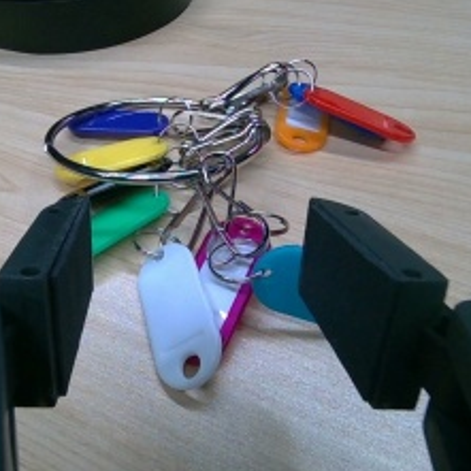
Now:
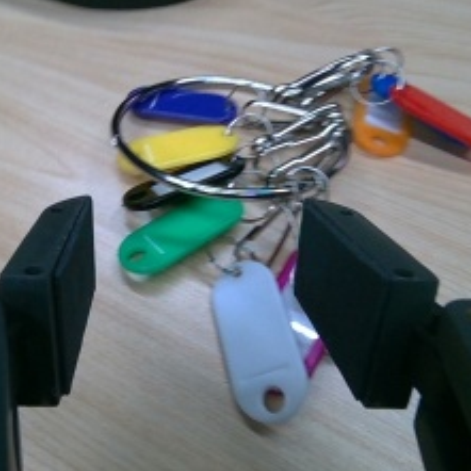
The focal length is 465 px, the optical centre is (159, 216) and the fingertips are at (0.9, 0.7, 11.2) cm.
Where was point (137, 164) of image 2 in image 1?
[79, 171]
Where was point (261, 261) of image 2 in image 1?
[182, 243]
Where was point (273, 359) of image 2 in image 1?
[191, 328]
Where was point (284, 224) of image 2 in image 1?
[201, 210]
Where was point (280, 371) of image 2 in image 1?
[196, 339]
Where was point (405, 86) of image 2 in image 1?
[317, 88]
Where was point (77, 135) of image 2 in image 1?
[21, 155]
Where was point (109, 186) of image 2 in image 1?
[47, 194]
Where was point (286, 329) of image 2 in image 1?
[203, 300]
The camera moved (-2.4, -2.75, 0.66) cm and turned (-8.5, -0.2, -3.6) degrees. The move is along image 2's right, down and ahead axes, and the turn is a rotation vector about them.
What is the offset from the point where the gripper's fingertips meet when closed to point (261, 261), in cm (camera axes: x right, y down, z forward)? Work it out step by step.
Match in image 1: (182, 243)
Lens distortion: small
Corrected for the turn = (182, 243) rotated by (8.5, 0.2, 3.6) degrees = (184, 175)
Shift in y = 175 - 261 = -86 px
Pixels from centre = 175 - 216 = -41 px
Depth = (focal length × move down - pixels from centre × move ahead) / shift = (465 × (-2.75) - (-41) × 0.66) / (-86) = (-1278.75 - (-27.06)) / (-86) = -1251.69 / (-86) = 14.6 cm
Right of the camera = (x - centre x) × depth / focal length = (261 - 159) × 14.6 / 465 = 3.2 cm
Down from the camera = (y - centre y) × depth / focal length = (261 - 216) × 14.6 / 465 = 1.4 cm
Offset = (right, down, depth) - fingertips = (3.2, 1.4, 14.6) - (0.9, 0.7, 11.2) = (2.3, 0.7, 3.4) cm
Is that point where the fingertips would close? no
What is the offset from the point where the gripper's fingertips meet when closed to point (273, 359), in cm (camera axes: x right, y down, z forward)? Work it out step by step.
Match in image 1: (191, 328)
Lens distortion: small
Corrected for the turn = (191, 328) rotated by (8.5, 0.2, 3.6) degrees = (187, 259)
Shift in y = 259 - 359 = -100 px
Pixels from centre = 259 - 216 = 43 px
Depth = (focal length × move down - pixels from centre × move ahead) / shift = (465 × (-2.75) - 43 × 0.66) / (-100) = (-1278.75 - 28.38) / (-100) = -1307.13 / (-100) = 13.1 cm
Right of the camera = (x - centre x) × depth / focal length = (273 - 159) × 13.1 / 465 = 3.2 cm
Down from the camera = (y - centre y) × depth / focal length = (359 - 216) × 13.1 / 465 = 4.0 cm
Offset = (right, down, depth) - fingertips = (3.2, 4.0, 13.1) - (0.9, 0.7, 11.2) = (2.3, 3.3, 1.9) cm
Is that point where the fingertips would close? no
